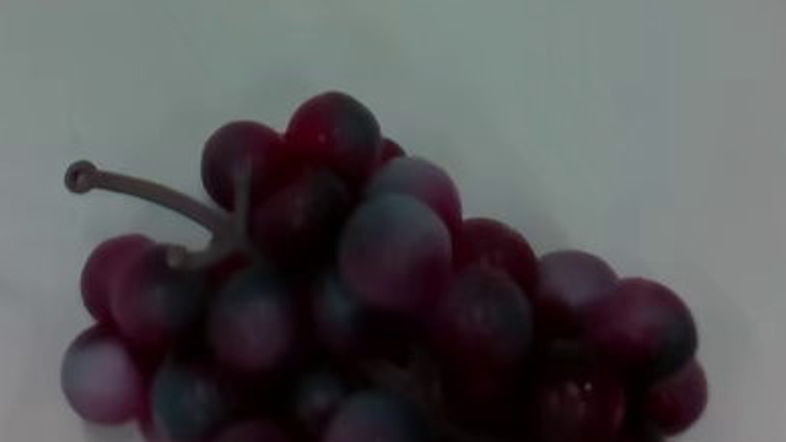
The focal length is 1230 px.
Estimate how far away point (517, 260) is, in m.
0.212
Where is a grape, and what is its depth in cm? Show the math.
Pixel: (396, 370)
Edge pixels: (88, 312), (689, 312)
Size in pixels = 689 - 88 = 601 px
Actual size ≈ 10.5 cm
Distance from the camera = focal length · actual size / size in pixels = 1230 · 10.5 / 601 = 21.5 cm
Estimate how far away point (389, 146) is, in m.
0.238
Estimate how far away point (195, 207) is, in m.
0.226
